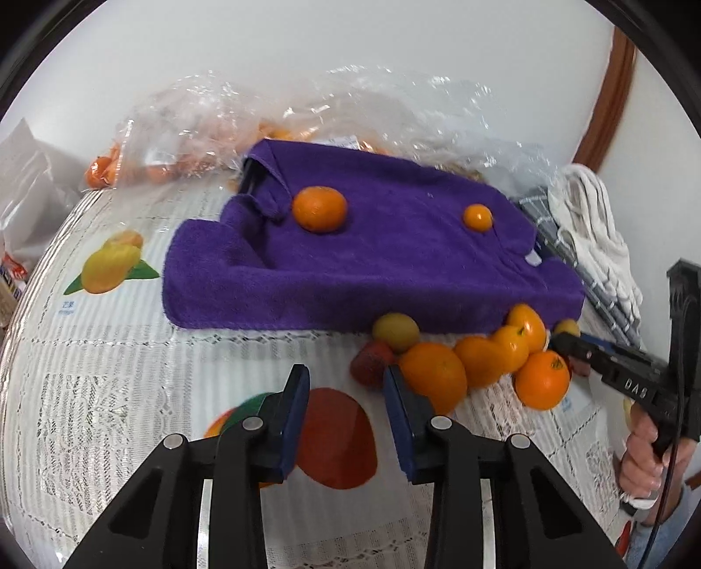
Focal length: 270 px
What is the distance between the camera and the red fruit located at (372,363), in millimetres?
about 128 millimetres
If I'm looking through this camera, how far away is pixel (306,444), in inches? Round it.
about 4 inches
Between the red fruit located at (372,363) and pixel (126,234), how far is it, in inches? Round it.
about 8 inches
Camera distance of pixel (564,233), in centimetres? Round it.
about 29 centimetres
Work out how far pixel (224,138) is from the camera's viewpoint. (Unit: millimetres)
about 214 millimetres
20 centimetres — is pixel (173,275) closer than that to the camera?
yep
